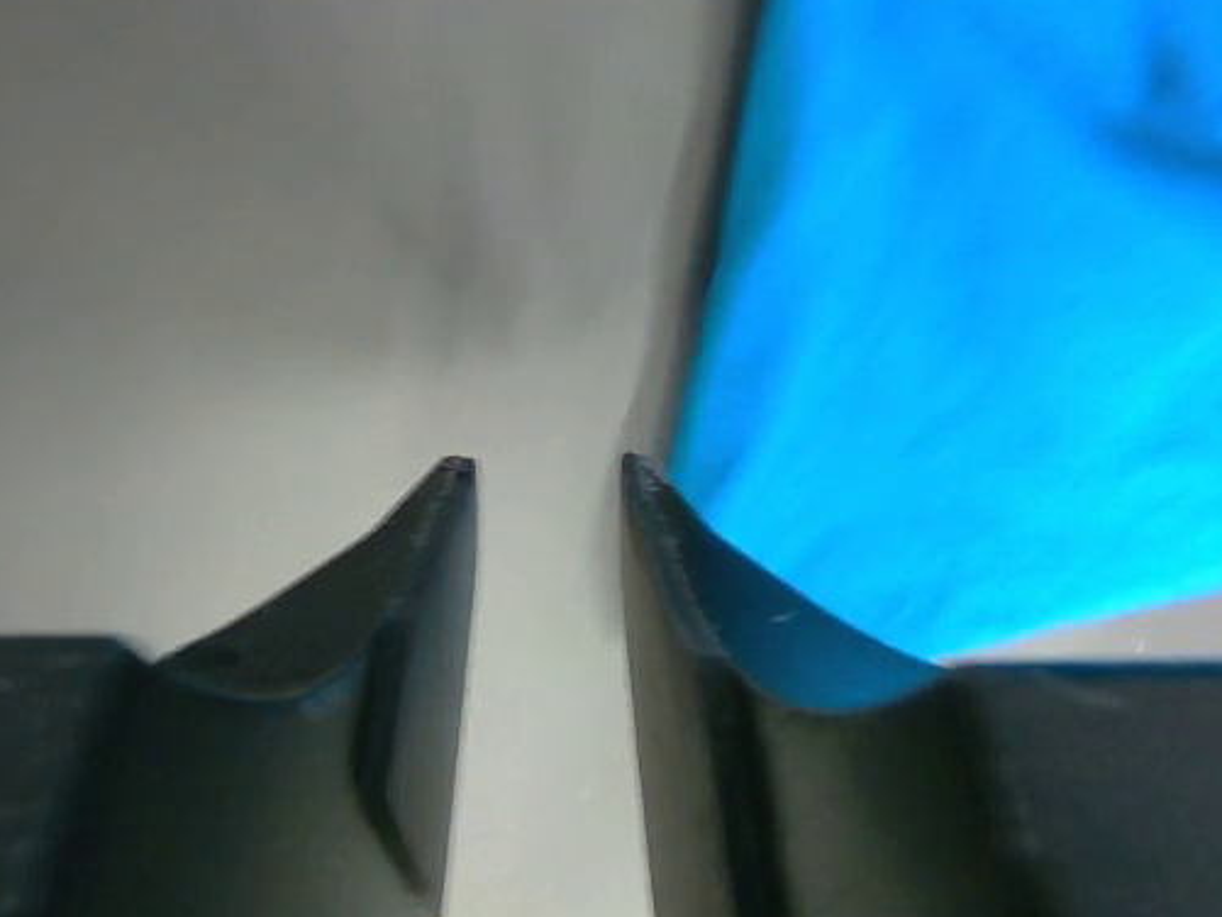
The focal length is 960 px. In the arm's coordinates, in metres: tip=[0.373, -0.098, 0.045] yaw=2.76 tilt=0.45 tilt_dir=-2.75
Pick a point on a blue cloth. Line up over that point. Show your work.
Blue cloth: at (996, 406)
Going straight down, the gripper lands at: (495, 384)
Gap right in the picture ≈ 0.104 m
Gap up in the picture ≈ -0.020 m
Picture right, in the arm's axes = (cos(yaw), sin(yaw)) = (cos(2.76), sin(2.76)) = (-0.928, 0.372)
Picture up, in the arm's axes = (-sin(yaw), cos(yaw)) = (-0.372, -0.928)
Move = gap right × picture right + gap up × picture up = 0.104 × (-0.928, 0.372) + (-0.020) × (-0.372, -0.928) = (-0.089, 0.057) m
Goal = tip + move = (0.373, -0.098) + (-0.089, 0.057) = (0.284, -0.041) m
Distance to move = √((-0.089)² + 0.057²) = 0.106 m
Lined up before moving (within 0.02 m)? 0.106 ≥ 0.02, so no
